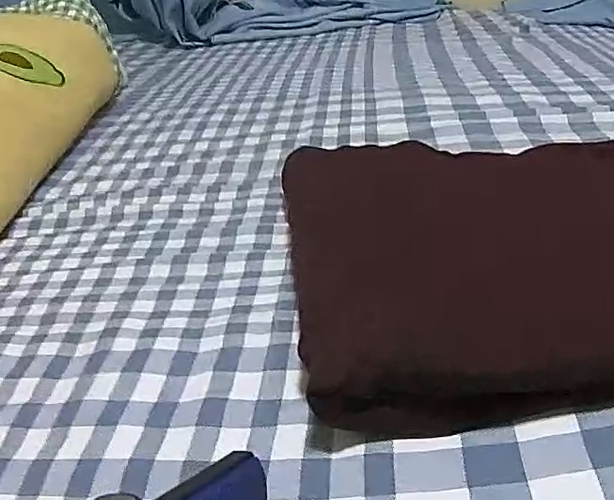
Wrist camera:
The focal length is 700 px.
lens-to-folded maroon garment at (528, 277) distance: 39.9 centimeters
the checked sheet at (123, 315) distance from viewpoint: 49.2 centimeters
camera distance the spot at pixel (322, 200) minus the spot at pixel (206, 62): -71.3 centimeters
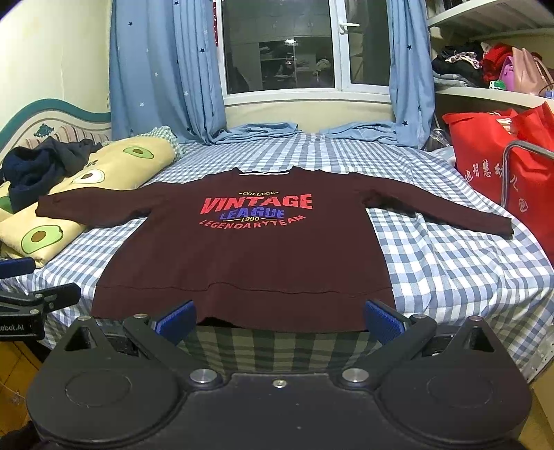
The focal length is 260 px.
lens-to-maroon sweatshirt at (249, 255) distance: 46.3 centimeters
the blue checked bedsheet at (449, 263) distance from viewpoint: 39.8 centimeters
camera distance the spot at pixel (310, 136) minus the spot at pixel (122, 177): 66.4 centimeters
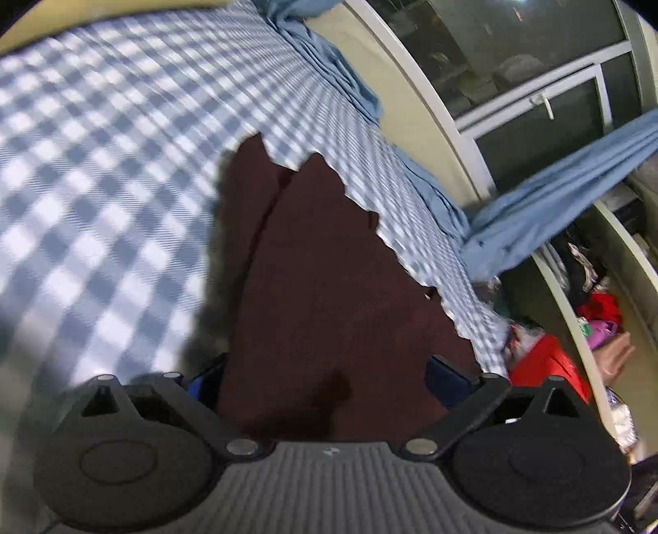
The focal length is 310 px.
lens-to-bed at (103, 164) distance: 11.3 centimeters
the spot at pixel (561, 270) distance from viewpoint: 112.1 centimeters
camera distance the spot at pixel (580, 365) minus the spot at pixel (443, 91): -19.9 centimeters
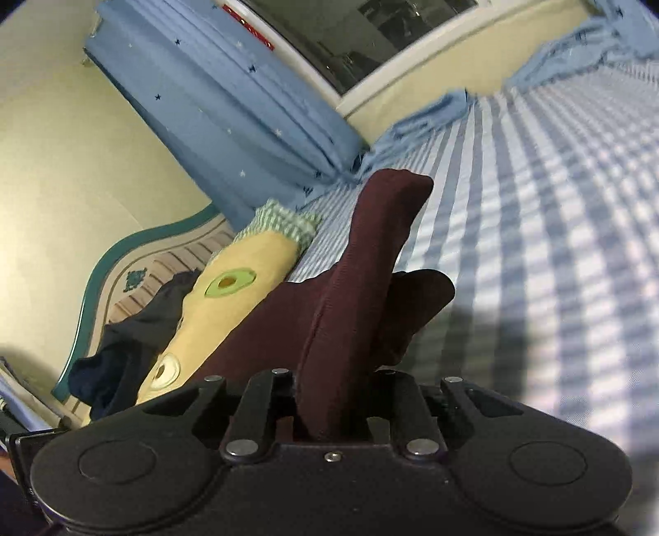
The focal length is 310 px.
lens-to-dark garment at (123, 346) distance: 76.2 centimeters
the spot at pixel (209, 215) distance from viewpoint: 164.7 centimeters
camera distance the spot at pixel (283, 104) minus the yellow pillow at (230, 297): 26.0 centimeters
